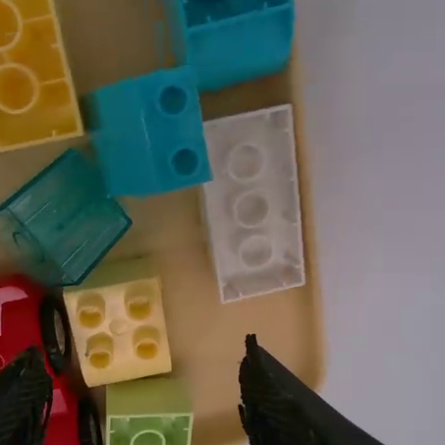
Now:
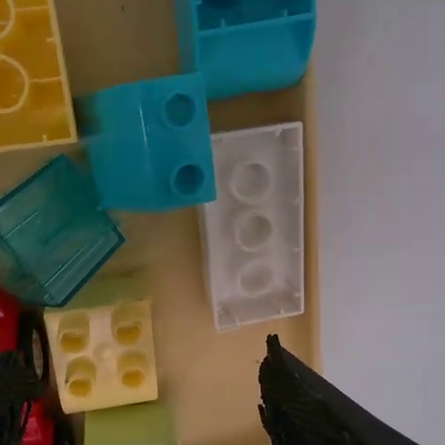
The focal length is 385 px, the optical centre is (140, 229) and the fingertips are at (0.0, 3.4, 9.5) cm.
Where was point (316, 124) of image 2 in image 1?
[304, 105]
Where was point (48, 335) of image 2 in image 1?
[68, 313]
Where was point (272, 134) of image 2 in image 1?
[262, 117]
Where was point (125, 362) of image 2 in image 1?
[139, 336]
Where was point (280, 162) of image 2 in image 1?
[272, 143]
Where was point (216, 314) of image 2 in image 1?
[221, 289]
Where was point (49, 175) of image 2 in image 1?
[61, 167]
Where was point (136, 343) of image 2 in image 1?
[148, 318]
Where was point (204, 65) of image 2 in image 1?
[194, 58]
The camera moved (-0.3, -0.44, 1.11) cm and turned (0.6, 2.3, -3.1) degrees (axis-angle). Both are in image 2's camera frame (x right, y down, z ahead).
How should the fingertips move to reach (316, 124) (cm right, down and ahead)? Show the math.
In image 1: (304, 105)
Lens distortion: small
Corrected for the turn = (304, 105) rotated by (-0.6, -2.3, 3.1) degrees = (292, 120)
Disparity in x = 292 − 316 = -24 px
Pixels from centre = 292 − 140 = 152 px
Depth = (focal length × move right − pixels from centre × move ahead) / disparity = (385 × (-0.3) − 152 × 1.11) / (-24) = (-115.5 − 168.72) / (-24) = -284.22 / (-24) = 11.8 cm
Right of the camera = (x − centre x) × depth / focal length = (316 − 140) × 11.8 / 385 = 5.4 cm
Down from the camera = (y − centre y) × depth / focal length = (124 − 229) × 11.8 / 385 = -3.2 cm
From the fingertips = (right, down, depth) − fingertips = (5.4, -3.2, 11.8) − (0.0, 3.4, 9.5) = (5.4, -6.6, 2.3) cm
Would the fingertips close on that exact spot? no
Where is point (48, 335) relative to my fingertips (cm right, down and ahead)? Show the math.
In image 1: (68, 313)
Lens distortion: small
Corrected for the turn = (68, 313) rotated by (-0.6, -2.3, 3.1) degrees = (47, 313)
Disparity in y = 313 − 335 = -22 px
Pixels from centre = 313 − 229 = 84 px
Depth = (focal length × move down − pixels from centre × move ahead) / disparity = (385 × (-0.44) − 84 × 1.11) / (-22) = (-169.4 − 93.24) / (-22) = -262.64 / (-22) = 11.9 cm
Right of the camera = (x − centre x) × depth / focal length = (48 − 140) × 11.9 / 385 = -2.8 cm
Down from the camera = (y − centre y) × depth / focal length = (335 − 229) × 11.9 / 385 = 3.3 cm
From the fingertips = (right, down, depth) − fingertips = (-2.8, 3.3, 11.9) − (0.0, 3.4, 9.5) = (-2.8, -0.1, 2.4) cm
Would the fingertips close on that exact spot? no
